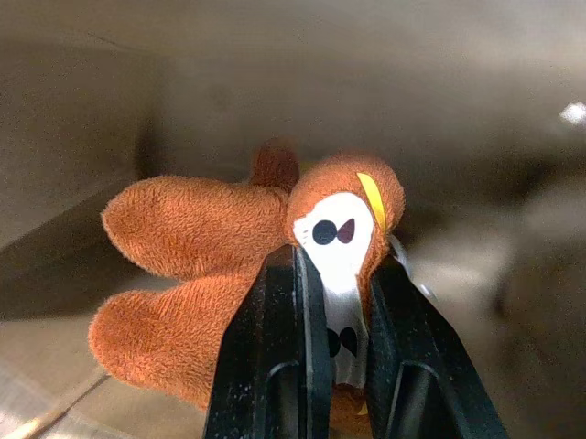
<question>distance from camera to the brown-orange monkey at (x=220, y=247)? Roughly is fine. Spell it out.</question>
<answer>ten centimetres</answer>
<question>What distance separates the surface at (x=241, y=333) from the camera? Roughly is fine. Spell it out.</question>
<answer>seven centimetres</answer>
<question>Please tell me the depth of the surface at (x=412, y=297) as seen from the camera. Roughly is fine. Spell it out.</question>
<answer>seven centimetres</answer>
